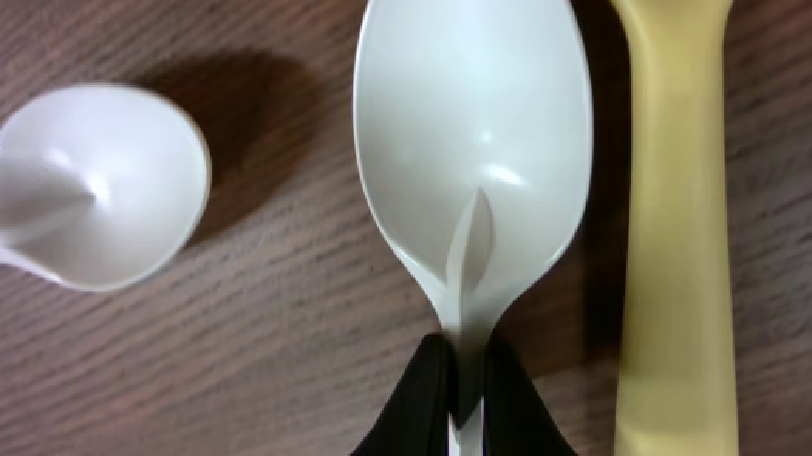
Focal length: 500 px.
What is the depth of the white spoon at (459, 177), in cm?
8.4
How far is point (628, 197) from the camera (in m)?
0.087
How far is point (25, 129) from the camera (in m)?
0.091
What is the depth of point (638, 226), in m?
0.081
